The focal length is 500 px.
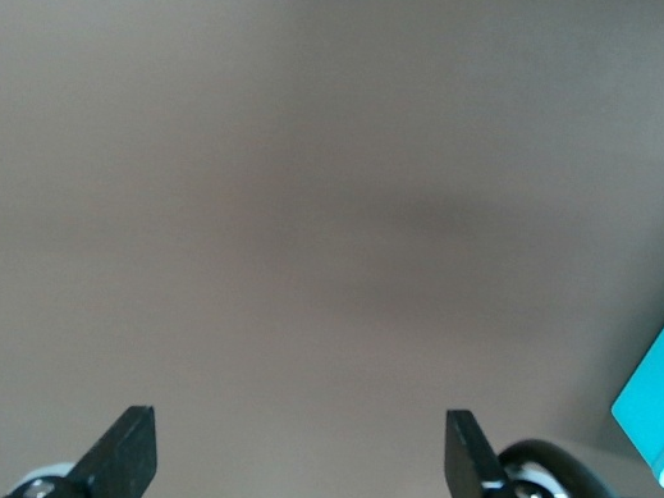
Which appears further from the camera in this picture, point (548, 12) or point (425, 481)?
point (425, 481)

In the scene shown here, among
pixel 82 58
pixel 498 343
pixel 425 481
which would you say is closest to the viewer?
pixel 82 58

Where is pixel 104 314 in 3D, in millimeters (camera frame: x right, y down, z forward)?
(-224, 64, 488)

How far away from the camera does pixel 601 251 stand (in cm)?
48.7

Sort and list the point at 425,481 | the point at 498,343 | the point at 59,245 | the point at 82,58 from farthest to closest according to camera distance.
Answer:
the point at 425,481
the point at 498,343
the point at 59,245
the point at 82,58

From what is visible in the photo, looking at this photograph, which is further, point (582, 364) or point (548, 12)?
point (582, 364)

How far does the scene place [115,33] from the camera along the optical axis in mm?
402

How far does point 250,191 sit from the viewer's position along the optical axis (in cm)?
45.1

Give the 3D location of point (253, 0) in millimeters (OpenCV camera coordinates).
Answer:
(-63, -202, 396)

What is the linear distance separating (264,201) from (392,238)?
0.12 m

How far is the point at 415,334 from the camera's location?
50.9 centimetres

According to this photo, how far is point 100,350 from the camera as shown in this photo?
501 mm

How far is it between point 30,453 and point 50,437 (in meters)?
0.03

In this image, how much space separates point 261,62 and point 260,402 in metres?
0.34

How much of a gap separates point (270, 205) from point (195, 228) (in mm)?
74

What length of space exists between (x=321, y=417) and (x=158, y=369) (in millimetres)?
180

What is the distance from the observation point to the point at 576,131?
0.45 metres

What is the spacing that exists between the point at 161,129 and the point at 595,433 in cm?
56.4

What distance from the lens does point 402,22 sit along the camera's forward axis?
407 millimetres

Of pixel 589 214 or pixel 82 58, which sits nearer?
pixel 82 58

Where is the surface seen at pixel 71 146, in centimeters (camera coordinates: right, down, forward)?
(-22.8, -9.0, 43.1)

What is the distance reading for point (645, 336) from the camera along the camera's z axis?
522 mm

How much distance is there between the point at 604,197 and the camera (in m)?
0.47
